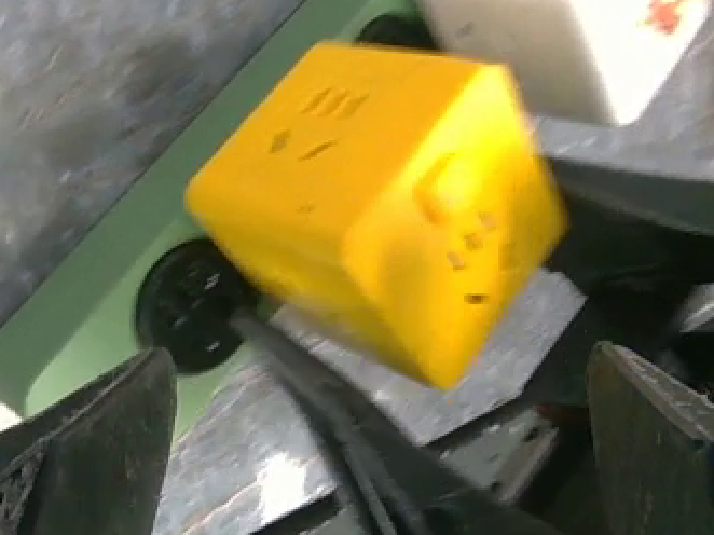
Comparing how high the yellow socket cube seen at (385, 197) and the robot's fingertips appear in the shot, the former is higher.
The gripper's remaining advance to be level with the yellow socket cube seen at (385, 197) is 4.2 centimeters.
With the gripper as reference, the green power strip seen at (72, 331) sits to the left.
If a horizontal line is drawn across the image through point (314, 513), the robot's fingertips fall above it.
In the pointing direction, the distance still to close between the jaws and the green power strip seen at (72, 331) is 3.7 centimeters.
